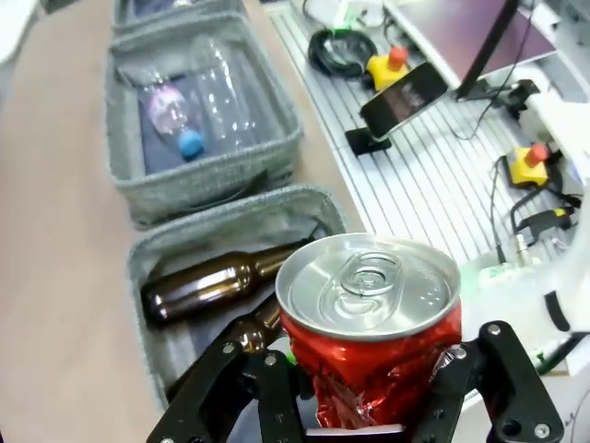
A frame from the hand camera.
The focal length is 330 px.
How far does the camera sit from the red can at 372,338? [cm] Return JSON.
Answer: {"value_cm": 9.8}
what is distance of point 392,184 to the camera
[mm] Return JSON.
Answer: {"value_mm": 586}
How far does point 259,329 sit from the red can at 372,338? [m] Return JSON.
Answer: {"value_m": 0.234}
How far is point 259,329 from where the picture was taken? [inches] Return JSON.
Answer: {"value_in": 12.4}
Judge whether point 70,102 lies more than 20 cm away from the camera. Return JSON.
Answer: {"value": true}
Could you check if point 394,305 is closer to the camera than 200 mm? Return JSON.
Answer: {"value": true}
